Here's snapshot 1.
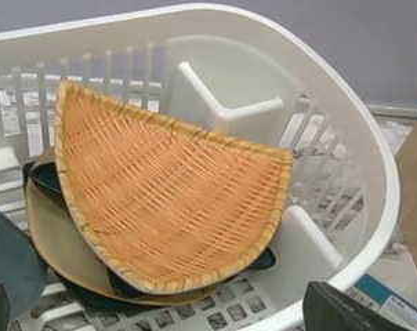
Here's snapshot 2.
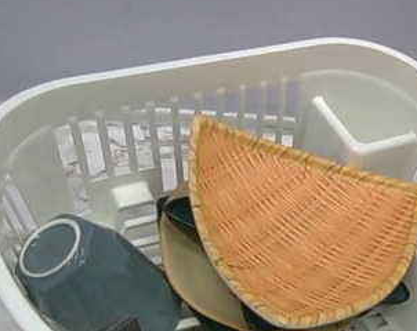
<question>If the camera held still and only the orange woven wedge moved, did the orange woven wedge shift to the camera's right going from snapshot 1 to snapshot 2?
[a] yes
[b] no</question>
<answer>a</answer>
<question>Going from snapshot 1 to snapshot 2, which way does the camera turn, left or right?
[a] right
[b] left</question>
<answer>b</answer>
